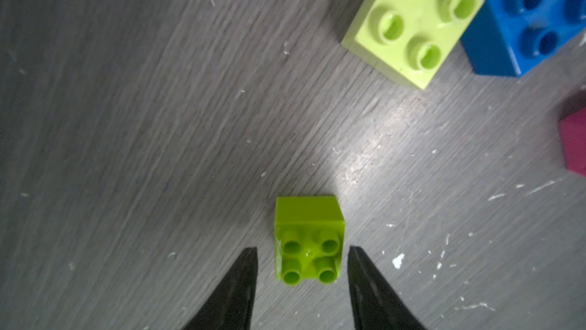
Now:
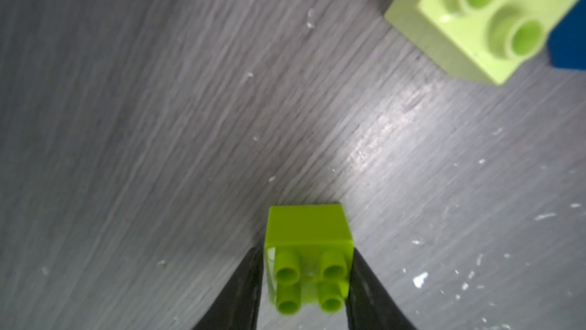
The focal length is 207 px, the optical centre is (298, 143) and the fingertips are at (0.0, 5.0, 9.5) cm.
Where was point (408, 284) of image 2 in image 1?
[388, 266]
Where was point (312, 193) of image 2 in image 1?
[298, 185]
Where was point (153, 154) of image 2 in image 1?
[166, 158]
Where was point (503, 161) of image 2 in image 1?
[452, 150]
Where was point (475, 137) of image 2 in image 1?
[426, 132]
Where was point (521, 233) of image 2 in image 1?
[479, 212]
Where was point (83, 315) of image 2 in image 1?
[102, 308]
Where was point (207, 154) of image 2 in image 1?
[210, 155]
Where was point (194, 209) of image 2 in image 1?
[199, 204]
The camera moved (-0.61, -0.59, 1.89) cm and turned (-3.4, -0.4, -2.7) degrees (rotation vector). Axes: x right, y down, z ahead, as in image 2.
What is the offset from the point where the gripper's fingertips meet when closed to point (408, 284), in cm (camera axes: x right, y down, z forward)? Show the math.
In image 1: (388, 266)
Lens distortion: small
Corrected for the turn = (388, 266) rotated by (3.4, 0.4, 2.7) degrees = (381, 254)
Shift in y = 254 - 284 = -30 px
Pixels from centre = 254 - 143 = 111 px
Depth = (focal length · move down - pixels from centre · move ahead) / shift = (207 · (-0.59) - 111 · 1.89) / (-30) = (-122.13 - 209.79) / (-30) = -331.92 / (-30) = 11.1 cm
Right of the camera ≈ 5.9 cm
Down from the camera ≈ 7.1 cm
From the fingertips = (right, down, depth) - fingertips = (5.9, 7.1, 11.1) - (0.0, 5.0, 9.5) = (5.9, 2.1, 1.6) cm
If I closed now, would that point be between the fingertips? no
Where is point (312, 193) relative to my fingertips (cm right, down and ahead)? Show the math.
In image 1: (298, 185)
Lens distortion: small
Corrected for the turn = (298, 185) rotated by (3.4, 0.4, 2.7) degrees = (298, 172)
Shift in y = 172 - 193 = -21 px
Pixels from centre = 172 - 143 = 29 px
Depth = (focal length · move down - pixels from centre · move ahead) / shift = (207 · (-0.59) - 29 · 1.89) / (-21) = (-122.13 - 54.81) / (-21) = -176.94 / (-21) = 8.4 cm
Right of the camera = (x - centre x) · depth / focal length = (312 - 298) · 8.4 / 207 = 0.6 cm
Down from the camera = (y - centre y) · depth / focal length = (193 - 143) · 8.4 / 207 = 2.0 cm
From the fingertips = (right, down, depth) - fingertips = (0.6, 2.0, 8.4) - (0.0, 5.0, 9.5) = (0.6, -3.0, -1.1) cm
If I closed now, would that point be between the fingertips? no
